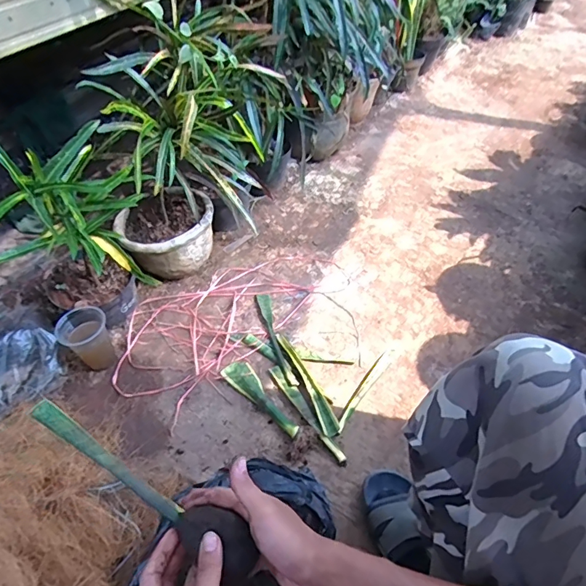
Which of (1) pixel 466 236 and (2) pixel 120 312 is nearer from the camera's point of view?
(2) pixel 120 312

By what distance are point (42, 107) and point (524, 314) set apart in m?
1.40

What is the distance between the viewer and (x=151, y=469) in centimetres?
71.3

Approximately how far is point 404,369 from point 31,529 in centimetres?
69.1

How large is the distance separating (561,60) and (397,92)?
793 millimetres

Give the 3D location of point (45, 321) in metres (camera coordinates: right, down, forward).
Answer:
(-0.505, 0.057, 0.901)

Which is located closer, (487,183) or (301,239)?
(301,239)

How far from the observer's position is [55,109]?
129.9cm

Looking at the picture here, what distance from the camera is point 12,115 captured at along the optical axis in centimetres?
120.8

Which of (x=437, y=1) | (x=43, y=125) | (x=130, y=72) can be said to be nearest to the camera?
(x=130, y=72)

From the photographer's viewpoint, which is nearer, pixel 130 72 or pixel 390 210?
pixel 130 72

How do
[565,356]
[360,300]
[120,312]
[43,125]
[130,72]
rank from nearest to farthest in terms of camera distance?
[565,356], [130,72], [120,312], [360,300], [43,125]

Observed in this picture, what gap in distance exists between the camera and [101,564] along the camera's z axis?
65.0 centimetres

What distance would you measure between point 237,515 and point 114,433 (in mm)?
470

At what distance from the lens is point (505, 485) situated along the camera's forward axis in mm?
370

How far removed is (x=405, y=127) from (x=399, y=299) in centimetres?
78.8

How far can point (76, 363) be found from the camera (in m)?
0.88

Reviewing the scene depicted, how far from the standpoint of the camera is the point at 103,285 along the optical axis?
0.91 m

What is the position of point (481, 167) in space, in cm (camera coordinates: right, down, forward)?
(58.6, -39.2, 137.3)

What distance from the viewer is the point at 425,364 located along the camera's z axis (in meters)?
0.92

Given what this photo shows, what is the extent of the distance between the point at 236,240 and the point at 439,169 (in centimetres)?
68.5

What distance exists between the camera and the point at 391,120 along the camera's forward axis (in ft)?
5.10

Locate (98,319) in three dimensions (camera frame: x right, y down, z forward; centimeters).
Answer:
(-37.2, 5.1, 84.5)
